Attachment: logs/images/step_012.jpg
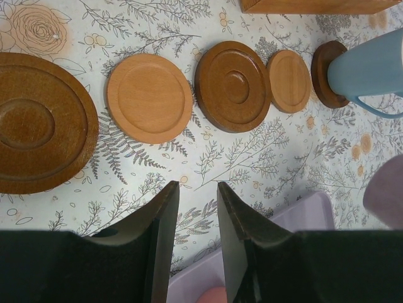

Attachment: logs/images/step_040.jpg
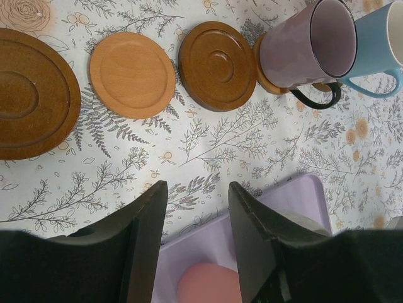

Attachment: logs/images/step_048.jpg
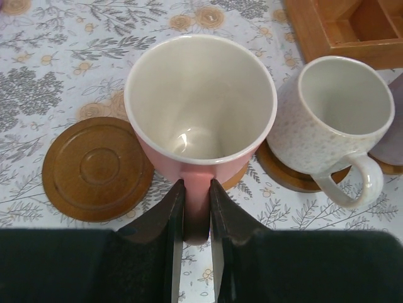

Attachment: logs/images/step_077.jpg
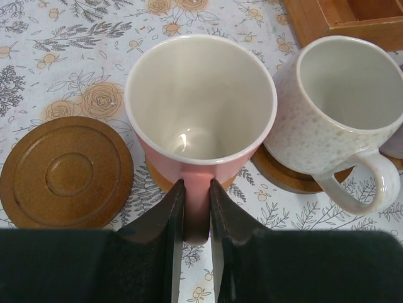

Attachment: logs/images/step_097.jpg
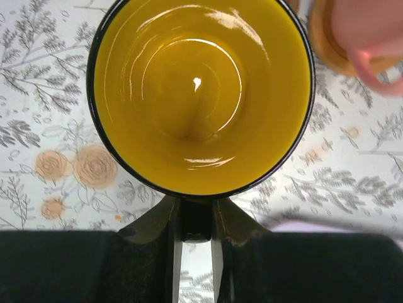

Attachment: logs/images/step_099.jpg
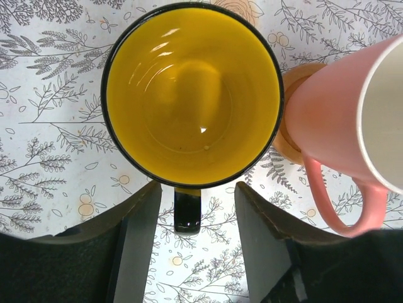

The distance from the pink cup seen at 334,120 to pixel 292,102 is 69 millimeters.
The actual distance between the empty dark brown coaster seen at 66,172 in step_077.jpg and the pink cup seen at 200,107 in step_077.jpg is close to 131 millimeters.
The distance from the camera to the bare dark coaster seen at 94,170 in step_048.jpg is 245 millimeters.
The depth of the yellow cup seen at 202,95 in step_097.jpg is 121 millimeters.
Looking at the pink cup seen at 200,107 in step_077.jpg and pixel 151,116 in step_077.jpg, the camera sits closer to pixel 151,116 in step_077.jpg.
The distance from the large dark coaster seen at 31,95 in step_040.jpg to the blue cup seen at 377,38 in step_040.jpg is 391 millimeters.
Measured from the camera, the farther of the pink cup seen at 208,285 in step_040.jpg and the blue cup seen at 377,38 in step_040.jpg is the blue cup.
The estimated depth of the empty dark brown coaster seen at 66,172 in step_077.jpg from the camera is 214 millimeters.
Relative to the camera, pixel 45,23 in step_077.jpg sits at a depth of 270 millimeters.
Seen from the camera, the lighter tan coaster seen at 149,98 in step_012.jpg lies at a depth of 245 millimeters.
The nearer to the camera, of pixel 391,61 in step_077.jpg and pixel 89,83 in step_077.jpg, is pixel 391,61 in step_077.jpg.
